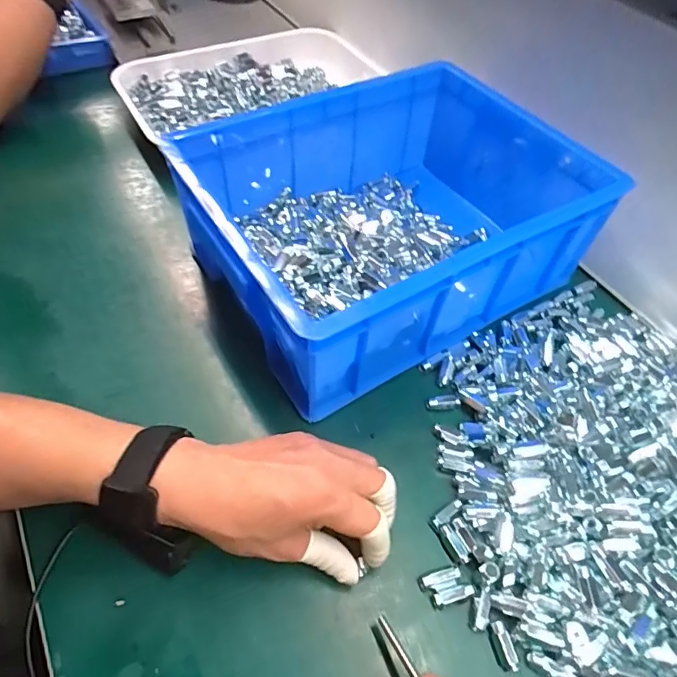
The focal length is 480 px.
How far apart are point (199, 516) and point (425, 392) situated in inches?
8.71

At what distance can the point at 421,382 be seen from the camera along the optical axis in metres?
0.434

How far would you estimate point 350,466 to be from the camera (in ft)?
1.023

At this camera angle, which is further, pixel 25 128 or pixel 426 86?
pixel 25 128

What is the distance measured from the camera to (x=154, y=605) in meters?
0.321

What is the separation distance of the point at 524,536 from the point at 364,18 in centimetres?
140.4

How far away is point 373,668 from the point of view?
12.10 inches

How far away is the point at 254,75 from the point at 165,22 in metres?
0.207

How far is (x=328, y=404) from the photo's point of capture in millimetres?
408

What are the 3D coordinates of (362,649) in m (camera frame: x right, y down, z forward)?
(0.016, 0.201, 0.313)

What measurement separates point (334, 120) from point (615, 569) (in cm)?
46.7

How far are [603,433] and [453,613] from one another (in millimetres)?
173

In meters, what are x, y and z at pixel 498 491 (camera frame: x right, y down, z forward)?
(0.118, 0.114, 0.359)

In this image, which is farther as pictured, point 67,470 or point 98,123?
point 98,123

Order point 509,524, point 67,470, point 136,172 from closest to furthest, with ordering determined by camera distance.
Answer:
point 67,470
point 509,524
point 136,172

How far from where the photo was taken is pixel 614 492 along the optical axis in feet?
1.139

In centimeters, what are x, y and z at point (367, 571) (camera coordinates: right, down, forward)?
(2.0, 16.3, 33.7)

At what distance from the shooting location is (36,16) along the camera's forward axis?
644 millimetres

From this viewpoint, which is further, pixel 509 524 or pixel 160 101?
pixel 160 101

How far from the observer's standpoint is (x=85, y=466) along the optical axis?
0.307m

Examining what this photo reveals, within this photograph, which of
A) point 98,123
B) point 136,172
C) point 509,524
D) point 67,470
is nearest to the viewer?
point 67,470

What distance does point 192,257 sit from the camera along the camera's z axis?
51.4 cm

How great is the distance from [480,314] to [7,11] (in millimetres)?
712
